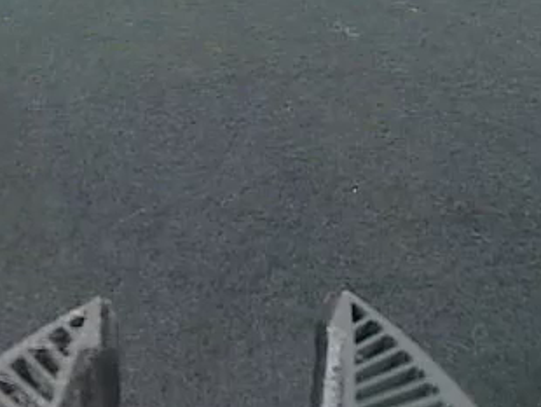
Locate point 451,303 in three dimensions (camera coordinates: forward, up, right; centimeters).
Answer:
(21.3, -2.6, 4.6)

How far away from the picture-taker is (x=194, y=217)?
239 mm

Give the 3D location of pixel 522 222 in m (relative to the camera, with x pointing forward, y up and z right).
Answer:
(0.226, -0.005, 0.068)

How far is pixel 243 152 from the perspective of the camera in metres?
0.25

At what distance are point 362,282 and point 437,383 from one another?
0.363ft

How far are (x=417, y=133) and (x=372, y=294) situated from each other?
5.9 cm

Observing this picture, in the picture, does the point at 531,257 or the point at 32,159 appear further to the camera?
the point at 32,159

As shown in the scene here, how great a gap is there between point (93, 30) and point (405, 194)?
14.0 centimetres

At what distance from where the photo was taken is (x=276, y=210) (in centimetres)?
23.7

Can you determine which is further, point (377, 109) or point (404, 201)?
point (377, 109)

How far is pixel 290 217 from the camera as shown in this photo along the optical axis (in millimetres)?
235

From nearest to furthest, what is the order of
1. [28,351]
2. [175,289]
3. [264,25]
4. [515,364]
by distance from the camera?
[28,351] < [515,364] < [175,289] < [264,25]

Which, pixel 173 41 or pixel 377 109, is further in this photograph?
pixel 173 41

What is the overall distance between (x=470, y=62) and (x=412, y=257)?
7.8 cm

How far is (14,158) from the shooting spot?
0.26m

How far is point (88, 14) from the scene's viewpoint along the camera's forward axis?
0.31 metres

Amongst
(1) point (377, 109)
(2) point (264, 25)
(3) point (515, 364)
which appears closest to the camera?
(3) point (515, 364)

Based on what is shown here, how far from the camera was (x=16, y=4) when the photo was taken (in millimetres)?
316

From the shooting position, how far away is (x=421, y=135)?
9.79 inches

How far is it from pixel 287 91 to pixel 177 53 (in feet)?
0.15

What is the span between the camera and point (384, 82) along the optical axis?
264 millimetres

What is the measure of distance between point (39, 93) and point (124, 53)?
3.5cm

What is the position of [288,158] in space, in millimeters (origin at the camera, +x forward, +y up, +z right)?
(249, 14, 6)
